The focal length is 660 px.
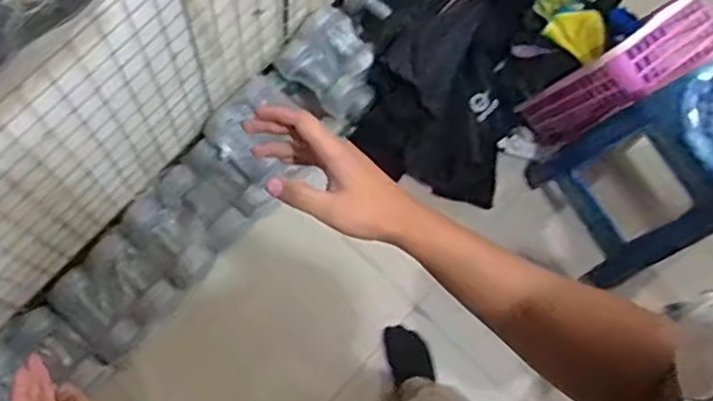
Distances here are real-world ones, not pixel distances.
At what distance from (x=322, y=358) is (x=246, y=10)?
784mm

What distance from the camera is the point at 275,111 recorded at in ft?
1.80

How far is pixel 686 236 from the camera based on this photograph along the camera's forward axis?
1378 millimetres

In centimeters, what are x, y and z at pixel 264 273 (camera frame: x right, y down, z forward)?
(-21.7, 17.0, 153.3)

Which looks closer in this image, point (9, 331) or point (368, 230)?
point (368, 230)

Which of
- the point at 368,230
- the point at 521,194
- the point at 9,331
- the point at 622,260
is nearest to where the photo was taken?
the point at 368,230

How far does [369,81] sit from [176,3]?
603 millimetres

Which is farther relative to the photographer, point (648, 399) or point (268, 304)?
point (268, 304)

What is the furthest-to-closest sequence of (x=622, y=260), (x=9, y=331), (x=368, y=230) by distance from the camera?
(x=622, y=260)
(x=9, y=331)
(x=368, y=230)

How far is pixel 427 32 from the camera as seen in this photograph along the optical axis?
1491 mm

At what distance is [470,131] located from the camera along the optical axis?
156.4cm

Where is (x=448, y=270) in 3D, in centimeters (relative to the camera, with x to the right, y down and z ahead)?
(7.1, 5.5, 54.5)

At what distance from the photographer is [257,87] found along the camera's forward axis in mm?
1507

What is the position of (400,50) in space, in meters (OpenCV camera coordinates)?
(0.096, -0.342, 1.512)

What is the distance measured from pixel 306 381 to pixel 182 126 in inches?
25.22

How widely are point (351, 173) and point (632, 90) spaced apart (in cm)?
103.6

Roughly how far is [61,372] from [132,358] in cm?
15.4

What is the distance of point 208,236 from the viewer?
1.50 m

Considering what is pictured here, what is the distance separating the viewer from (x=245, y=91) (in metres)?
1.50

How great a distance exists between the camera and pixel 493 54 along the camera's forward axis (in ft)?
4.93

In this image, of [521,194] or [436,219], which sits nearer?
[436,219]

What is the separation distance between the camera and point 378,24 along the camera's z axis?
1.62m

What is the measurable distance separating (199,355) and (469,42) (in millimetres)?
923
